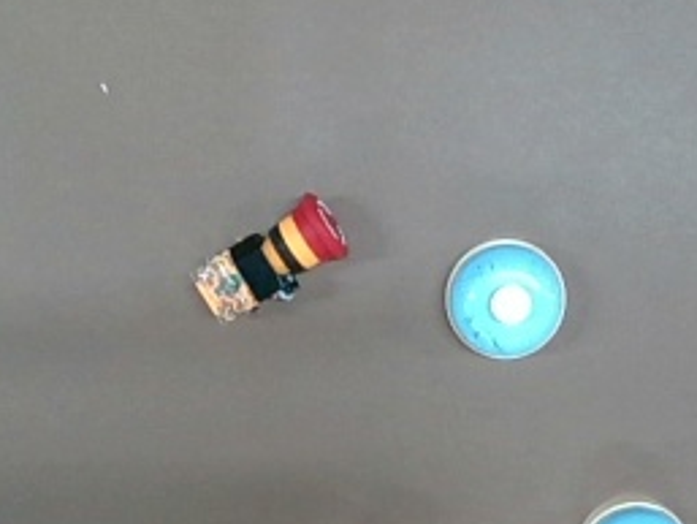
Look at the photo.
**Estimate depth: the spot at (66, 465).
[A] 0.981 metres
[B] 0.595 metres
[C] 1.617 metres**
B

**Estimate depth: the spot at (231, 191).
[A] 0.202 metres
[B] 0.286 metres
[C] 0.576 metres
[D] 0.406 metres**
C

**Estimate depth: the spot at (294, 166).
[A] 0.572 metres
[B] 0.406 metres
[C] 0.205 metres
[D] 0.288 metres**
A

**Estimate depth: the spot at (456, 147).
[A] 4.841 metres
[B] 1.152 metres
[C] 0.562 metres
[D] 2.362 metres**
C

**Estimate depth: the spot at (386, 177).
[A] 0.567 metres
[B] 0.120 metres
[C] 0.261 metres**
A

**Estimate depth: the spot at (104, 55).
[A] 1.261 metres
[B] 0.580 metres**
B

